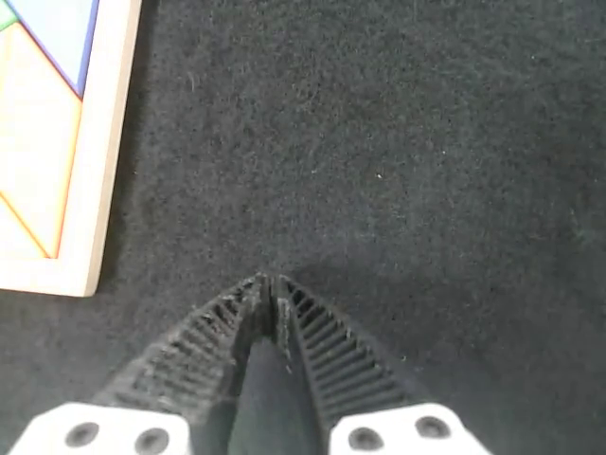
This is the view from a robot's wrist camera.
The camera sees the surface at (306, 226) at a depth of 14.3 centimeters.
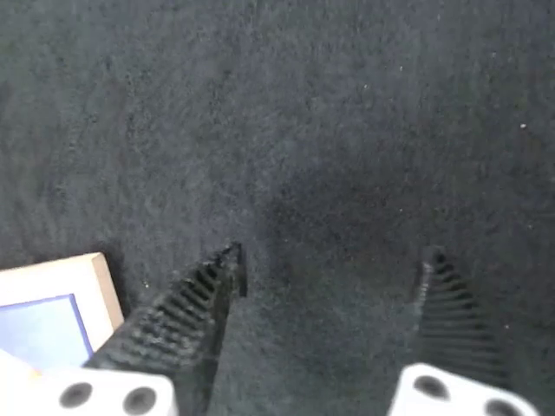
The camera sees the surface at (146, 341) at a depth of 8.9 centimeters.
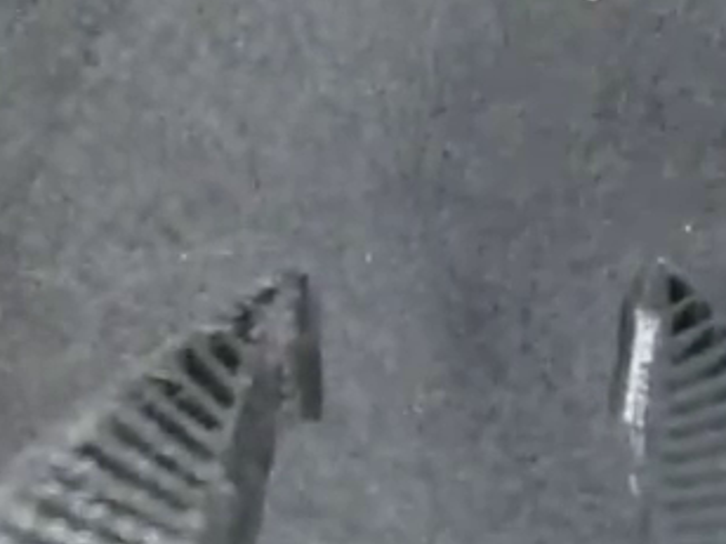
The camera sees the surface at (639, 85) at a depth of 13.7 centimeters.
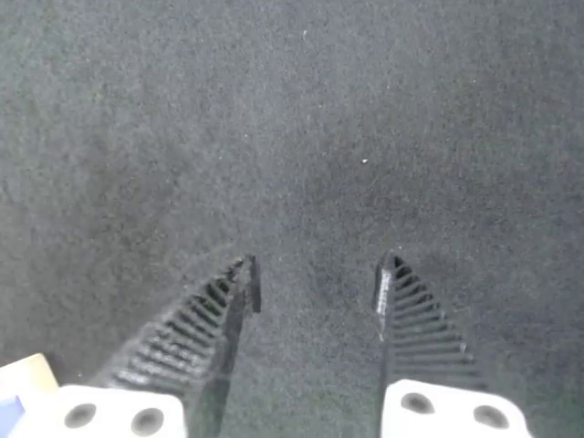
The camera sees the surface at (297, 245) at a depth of 14.9 centimeters.
